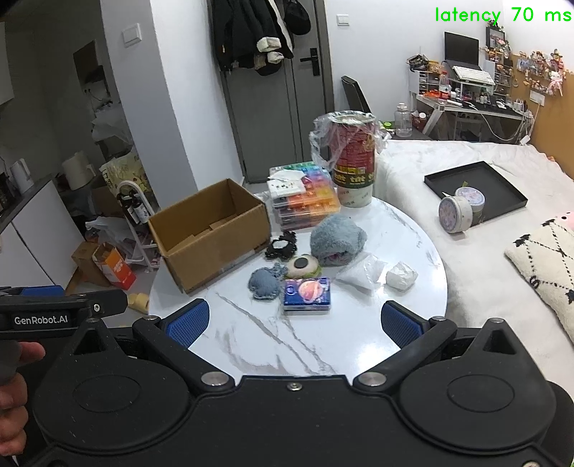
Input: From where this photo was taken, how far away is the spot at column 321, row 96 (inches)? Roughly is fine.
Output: 70 in
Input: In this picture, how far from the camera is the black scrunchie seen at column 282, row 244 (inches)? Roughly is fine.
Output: 20 in
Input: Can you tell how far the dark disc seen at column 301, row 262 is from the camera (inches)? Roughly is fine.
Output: 18 in
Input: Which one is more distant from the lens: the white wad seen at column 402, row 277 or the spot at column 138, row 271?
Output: the spot at column 138, row 271
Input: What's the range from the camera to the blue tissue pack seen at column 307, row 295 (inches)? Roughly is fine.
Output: 16 in
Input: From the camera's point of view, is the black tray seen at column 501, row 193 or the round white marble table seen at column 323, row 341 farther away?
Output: the black tray
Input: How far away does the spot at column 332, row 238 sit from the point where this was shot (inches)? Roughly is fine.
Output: 17 in
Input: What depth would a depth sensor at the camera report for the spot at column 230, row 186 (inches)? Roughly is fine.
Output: 23 in
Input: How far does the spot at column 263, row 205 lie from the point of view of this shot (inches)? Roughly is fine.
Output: 19 in
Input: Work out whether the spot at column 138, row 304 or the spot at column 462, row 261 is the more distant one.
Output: the spot at column 138, row 304
